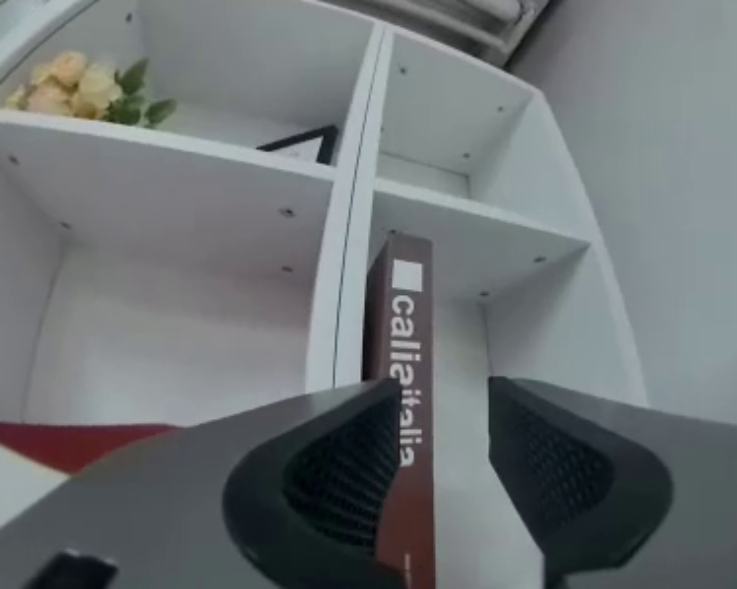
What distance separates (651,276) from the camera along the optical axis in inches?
17.39

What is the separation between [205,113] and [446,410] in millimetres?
657

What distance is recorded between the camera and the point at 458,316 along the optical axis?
472mm

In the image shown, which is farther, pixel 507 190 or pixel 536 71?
pixel 536 71

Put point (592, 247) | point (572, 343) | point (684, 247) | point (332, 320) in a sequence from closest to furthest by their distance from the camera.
point (332, 320), point (592, 247), point (572, 343), point (684, 247)

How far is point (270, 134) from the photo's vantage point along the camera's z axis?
0.506m

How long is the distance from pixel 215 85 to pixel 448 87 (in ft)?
1.373

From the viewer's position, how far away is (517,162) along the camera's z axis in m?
0.419

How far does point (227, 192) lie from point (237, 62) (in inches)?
13.80

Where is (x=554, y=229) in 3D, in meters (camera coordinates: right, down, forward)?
(0.190, -0.062, 0.261)

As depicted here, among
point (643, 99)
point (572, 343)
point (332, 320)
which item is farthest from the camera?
point (643, 99)

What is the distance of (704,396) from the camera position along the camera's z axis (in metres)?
0.324

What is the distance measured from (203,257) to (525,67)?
4.173 feet

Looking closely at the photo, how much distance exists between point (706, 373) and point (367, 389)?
2.094 feet

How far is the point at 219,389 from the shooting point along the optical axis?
37.1 cm

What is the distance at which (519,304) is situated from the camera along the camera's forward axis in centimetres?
39.9

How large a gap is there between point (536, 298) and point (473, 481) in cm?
28.0

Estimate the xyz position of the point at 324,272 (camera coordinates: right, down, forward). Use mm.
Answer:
(-29, -14, 196)

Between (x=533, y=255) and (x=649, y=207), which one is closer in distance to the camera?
(x=533, y=255)

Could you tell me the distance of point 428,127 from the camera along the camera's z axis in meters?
0.481

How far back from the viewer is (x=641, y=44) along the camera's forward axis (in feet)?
1.212

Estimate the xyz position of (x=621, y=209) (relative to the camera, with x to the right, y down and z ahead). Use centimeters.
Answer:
(58.0, -17.7, 50.6)

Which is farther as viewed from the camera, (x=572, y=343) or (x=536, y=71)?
(x=536, y=71)
